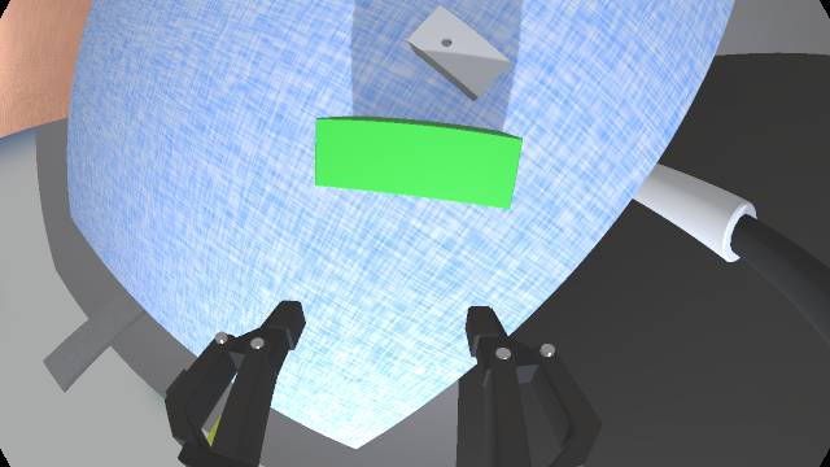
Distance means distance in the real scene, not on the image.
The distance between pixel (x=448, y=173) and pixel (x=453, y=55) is 9cm.
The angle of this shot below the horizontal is 66 degrees.
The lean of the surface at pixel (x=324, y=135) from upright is 90 degrees.
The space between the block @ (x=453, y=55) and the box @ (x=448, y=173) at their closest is 2cm.
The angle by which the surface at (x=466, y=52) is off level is 0 degrees.
